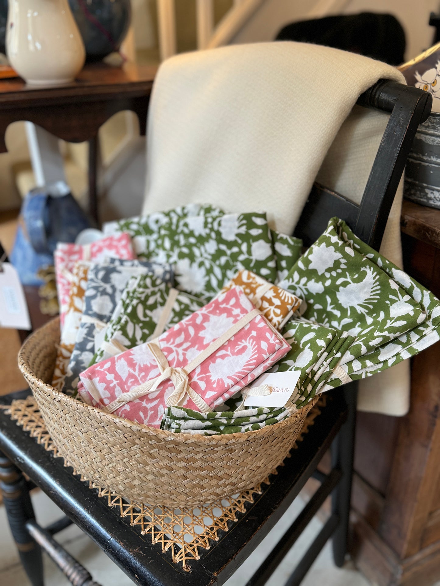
The green floral block print napkin at (299, 358) lies at roughly 85.5 cm from the camera.
The camera is separated from the pink floral block print napkin at (182, 352) by 88.9 cm.
To fit around the pink floral block print napkin at (182, 352), the fingers should spread 10.9 cm.
The cream knit throw blanket at (272, 144) is at a depth of 98.2 cm.
Lengthwise, the green floral block print napkin at (299, 358) comes in at around 23.6 cm.
